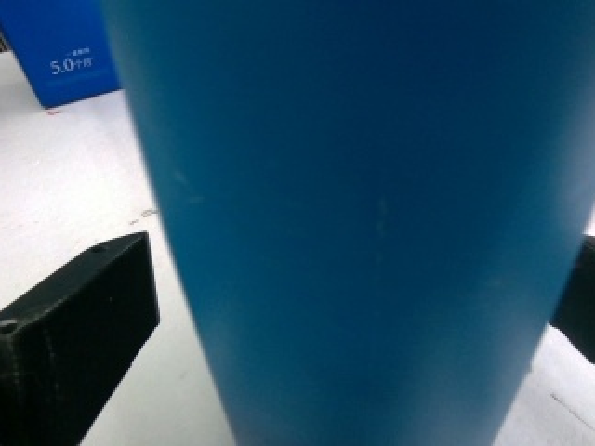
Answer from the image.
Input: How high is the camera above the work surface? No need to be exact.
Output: 5 inches
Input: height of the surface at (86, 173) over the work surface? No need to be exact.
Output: 0 inches
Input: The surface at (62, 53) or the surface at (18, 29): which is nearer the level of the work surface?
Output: The surface at (62, 53)
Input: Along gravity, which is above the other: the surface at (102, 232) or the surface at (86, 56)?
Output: The surface at (86, 56)
